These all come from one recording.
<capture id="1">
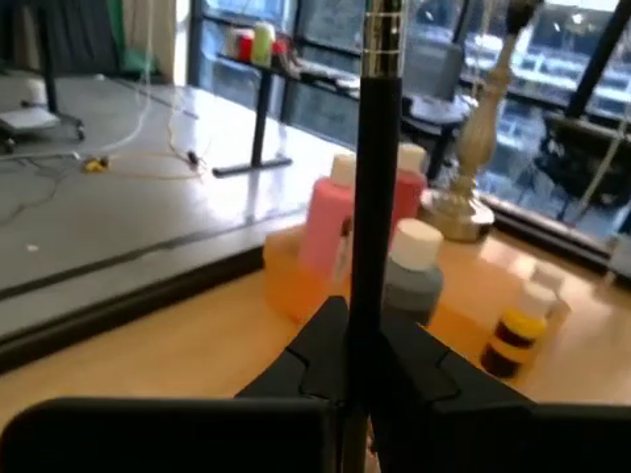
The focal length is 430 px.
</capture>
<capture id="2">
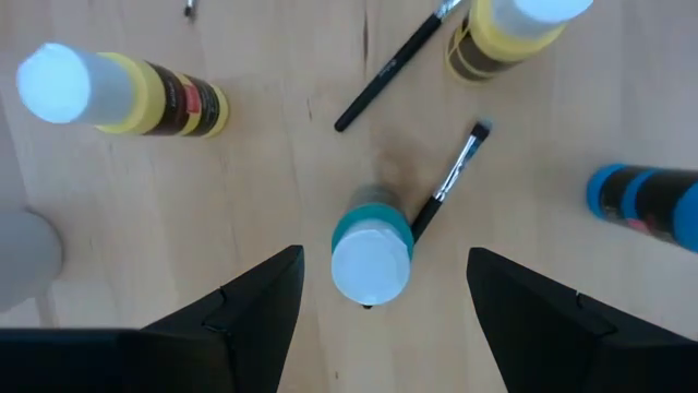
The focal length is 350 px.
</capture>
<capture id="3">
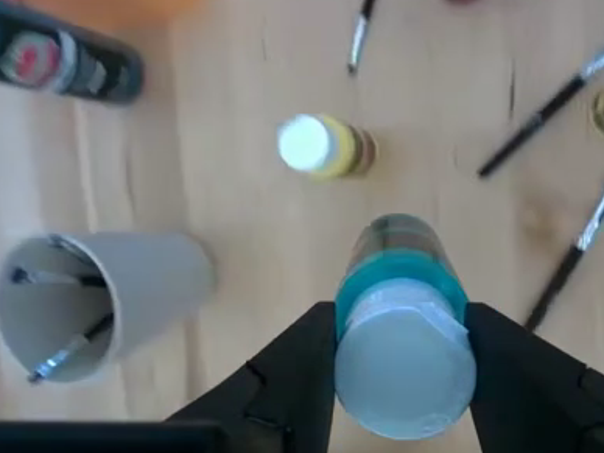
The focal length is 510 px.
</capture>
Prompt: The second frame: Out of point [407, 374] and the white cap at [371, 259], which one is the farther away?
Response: point [407, 374]

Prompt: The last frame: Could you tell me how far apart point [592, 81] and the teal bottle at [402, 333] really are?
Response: 0.27 m

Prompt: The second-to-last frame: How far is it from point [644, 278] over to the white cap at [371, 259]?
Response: 0.19 m

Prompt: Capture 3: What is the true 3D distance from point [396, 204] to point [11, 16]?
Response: 0.25 m

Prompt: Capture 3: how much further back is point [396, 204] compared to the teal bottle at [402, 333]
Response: 0.25 m

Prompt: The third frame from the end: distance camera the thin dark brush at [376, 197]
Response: 0.08 m

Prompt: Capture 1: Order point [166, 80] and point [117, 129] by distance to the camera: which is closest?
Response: point [117, 129]

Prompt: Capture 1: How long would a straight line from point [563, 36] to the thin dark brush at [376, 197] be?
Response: 3.54 m

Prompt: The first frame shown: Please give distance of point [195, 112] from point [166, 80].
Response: 1.09 m

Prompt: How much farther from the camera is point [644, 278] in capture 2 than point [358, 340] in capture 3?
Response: 0.12 m

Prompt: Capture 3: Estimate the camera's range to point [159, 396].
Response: 0.42 m

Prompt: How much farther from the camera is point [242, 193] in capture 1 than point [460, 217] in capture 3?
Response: 2.48 m

